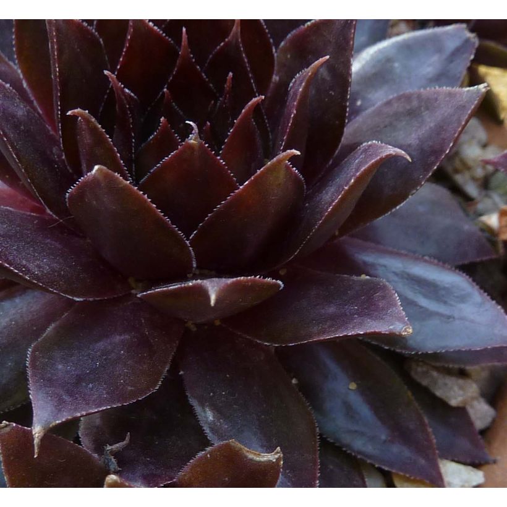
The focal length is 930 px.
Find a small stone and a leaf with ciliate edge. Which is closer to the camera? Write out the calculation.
Small stone: pixel (444, 383), depth ≈ 15.2 cm
Leaf with ciliate edge: pixel (321, 310), depth ≈ 12.8 cm
Depths: 12.8 < 15.2
Closer: leaf with ciliate edge
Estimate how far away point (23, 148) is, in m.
0.131
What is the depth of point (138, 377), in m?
0.125
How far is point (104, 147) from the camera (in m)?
0.128
